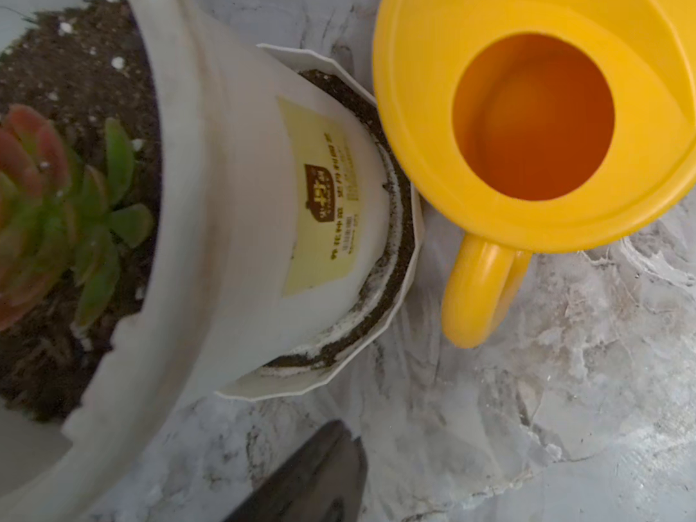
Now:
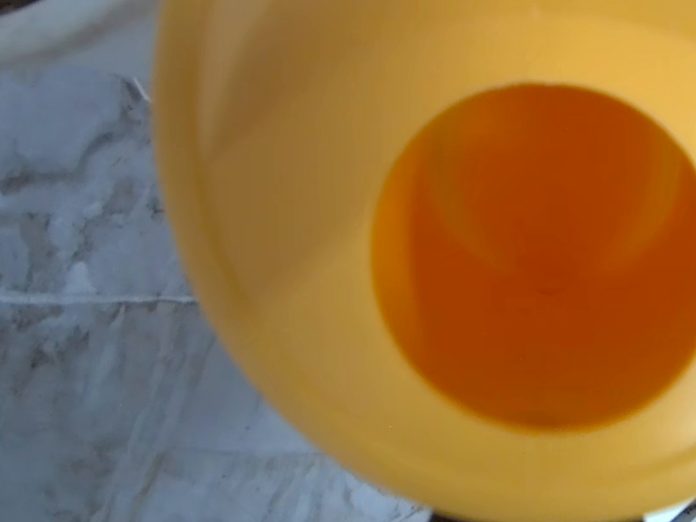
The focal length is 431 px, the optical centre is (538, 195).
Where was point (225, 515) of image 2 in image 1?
out of view
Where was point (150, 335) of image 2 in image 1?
out of view
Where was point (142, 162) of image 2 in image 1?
[195, 435]
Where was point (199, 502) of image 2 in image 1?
out of view
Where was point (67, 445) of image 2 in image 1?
out of view
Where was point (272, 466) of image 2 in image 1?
out of view
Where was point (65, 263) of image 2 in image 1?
out of view
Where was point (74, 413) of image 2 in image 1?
out of view
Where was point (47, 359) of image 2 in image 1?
out of view
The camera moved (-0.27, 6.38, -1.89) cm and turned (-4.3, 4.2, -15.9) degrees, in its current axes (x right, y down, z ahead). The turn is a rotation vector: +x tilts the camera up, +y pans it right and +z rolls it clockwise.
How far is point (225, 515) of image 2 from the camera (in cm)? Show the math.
Match in image 1: out of view, so can't triangulate
Depth by eye ≈ 24.5 cm
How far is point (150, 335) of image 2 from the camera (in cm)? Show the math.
Match in image 1: out of view, so can't triangulate
Depth by eye ≈ 24.2 cm
